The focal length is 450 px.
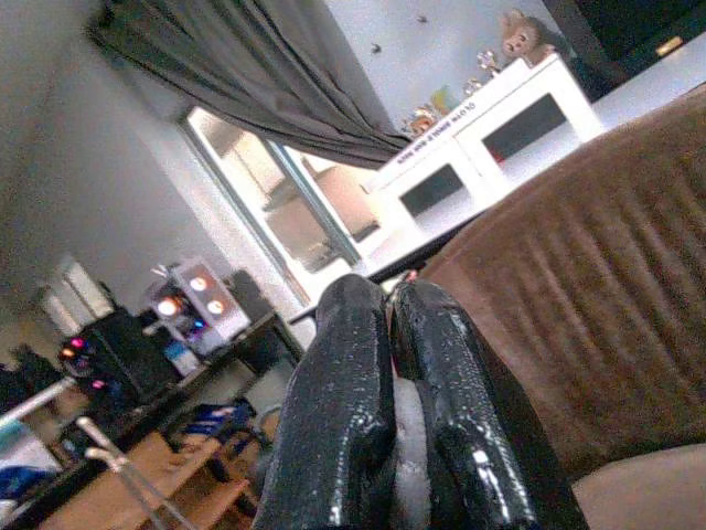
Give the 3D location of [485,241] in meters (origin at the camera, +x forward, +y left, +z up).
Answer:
(0.660, -0.198, 0.027)

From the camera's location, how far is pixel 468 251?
682 mm

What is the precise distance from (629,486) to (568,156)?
0.416 m

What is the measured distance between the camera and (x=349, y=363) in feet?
0.209

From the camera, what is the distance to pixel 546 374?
0.568m

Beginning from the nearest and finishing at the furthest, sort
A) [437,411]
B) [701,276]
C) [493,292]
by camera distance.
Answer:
[437,411] → [701,276] → [493,292]

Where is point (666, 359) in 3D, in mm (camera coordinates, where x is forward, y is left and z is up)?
(493, -351, -112)

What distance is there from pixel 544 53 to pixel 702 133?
1.047 metres

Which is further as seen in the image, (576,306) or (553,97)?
(553,97)

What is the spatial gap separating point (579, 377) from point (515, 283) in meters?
0.141

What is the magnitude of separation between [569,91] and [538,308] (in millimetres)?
847

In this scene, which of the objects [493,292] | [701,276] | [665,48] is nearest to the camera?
[701,276]

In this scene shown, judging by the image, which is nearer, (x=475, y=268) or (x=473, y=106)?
(x=475, y=268)

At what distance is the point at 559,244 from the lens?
0.583 meters

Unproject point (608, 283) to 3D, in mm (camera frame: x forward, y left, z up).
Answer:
(535, -310, -29)

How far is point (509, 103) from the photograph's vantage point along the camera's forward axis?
4.232 ft

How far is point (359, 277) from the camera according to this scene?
9.1cm

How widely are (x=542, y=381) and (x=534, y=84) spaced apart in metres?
0.965

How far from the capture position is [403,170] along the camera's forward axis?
4.968 ft

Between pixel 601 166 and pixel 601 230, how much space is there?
0.082m

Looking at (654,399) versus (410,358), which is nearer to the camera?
(410,358)

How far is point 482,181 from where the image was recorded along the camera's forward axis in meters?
1.382

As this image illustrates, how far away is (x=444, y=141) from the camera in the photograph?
1.424 metres
